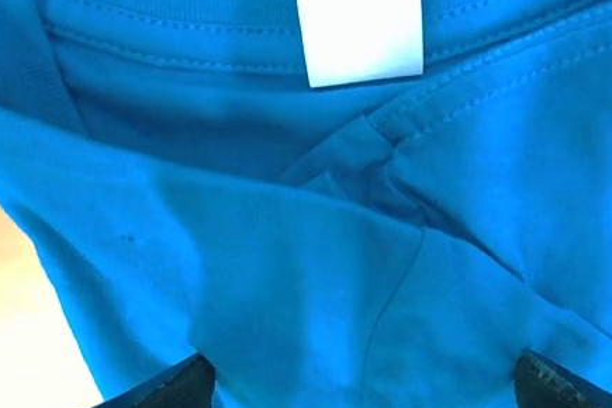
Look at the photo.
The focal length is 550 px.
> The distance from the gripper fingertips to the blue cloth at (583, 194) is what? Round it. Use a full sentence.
The distance from the fingertips to the blue cloth is 7 centimeters.
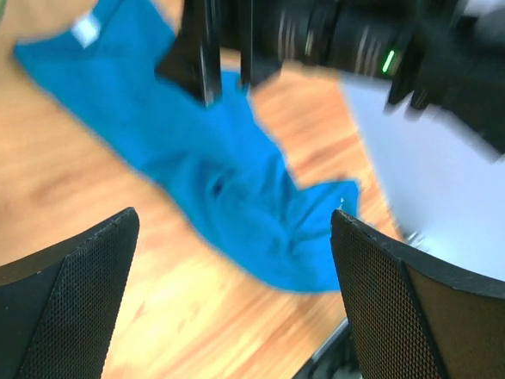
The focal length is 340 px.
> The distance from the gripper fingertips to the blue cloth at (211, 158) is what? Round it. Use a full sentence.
The distance from the fingertips to the blue cloth is 30 centimeters.
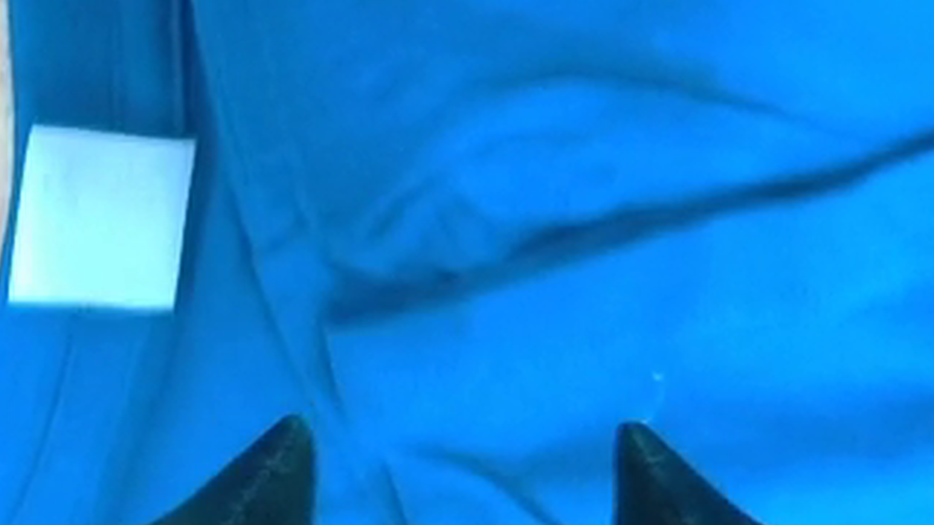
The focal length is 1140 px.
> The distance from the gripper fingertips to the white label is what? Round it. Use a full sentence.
The distance from the fingertips to the white label is 6 centimeters.
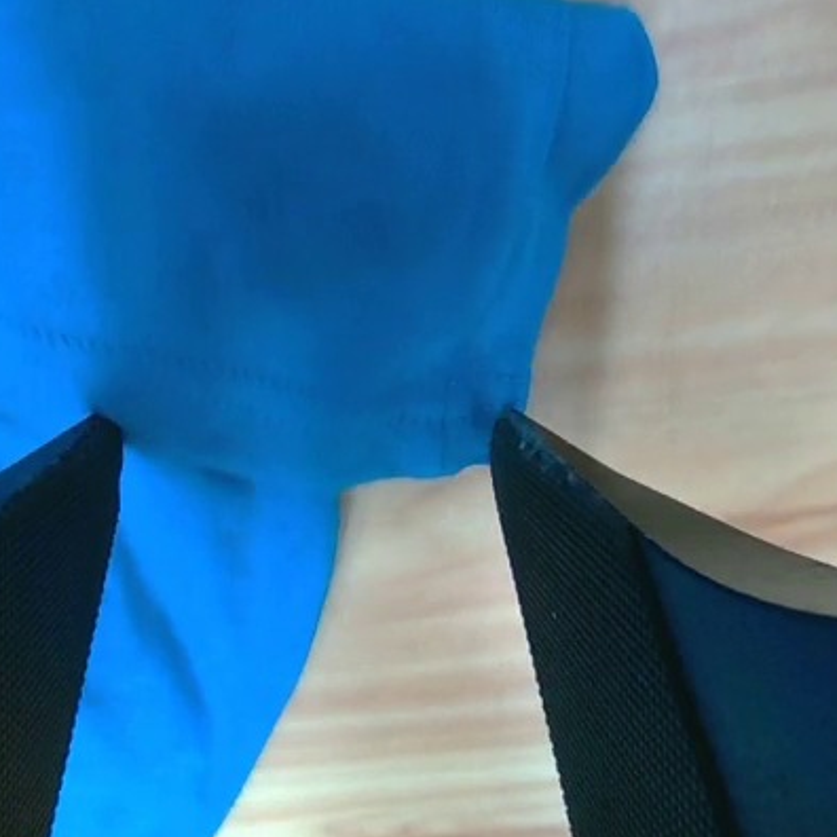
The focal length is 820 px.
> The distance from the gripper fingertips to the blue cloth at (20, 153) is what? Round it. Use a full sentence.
The distance from the fingertips to the blue cloth is 7 centimeters.
